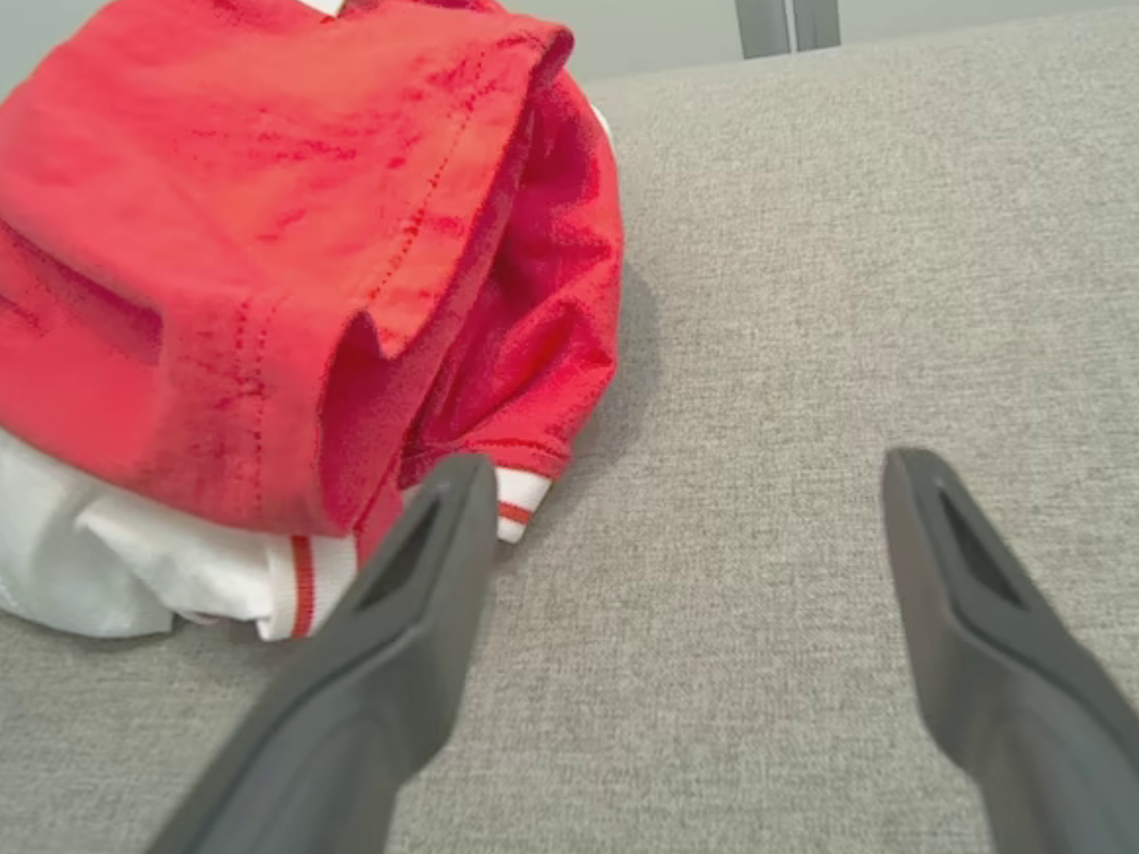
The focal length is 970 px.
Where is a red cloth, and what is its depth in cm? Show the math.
Position in the image: (283, 207)
Endpoints: (5, 103), (610, 373)
Size in the image = sqrt((610 - 5)**2 + (373 - 103)**2) = 663 px
Real size ~ 15.9 cm
Depth = focal length * real size / size in the image = 970 * 15.9 / 663 = 23.3 cm
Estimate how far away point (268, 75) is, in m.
0.23
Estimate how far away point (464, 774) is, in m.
0.19
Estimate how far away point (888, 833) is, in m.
0.16
